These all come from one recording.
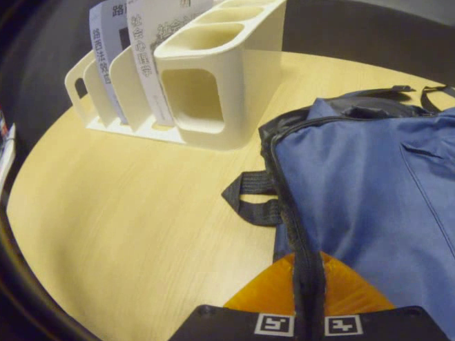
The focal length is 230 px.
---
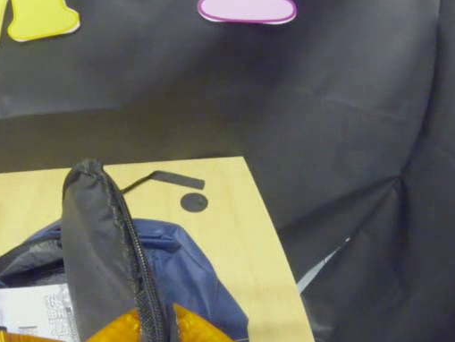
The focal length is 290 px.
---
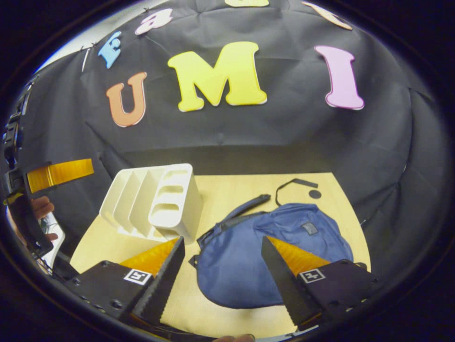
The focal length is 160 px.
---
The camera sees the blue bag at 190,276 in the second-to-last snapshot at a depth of 39.1 centimeters.
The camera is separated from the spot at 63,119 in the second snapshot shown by 55.4 centimeters.
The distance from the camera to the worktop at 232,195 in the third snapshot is 66.1 centimeters.
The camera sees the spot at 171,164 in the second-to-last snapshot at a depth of 70.7 centimeters.
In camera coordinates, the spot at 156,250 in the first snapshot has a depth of 28.1 centimeters.
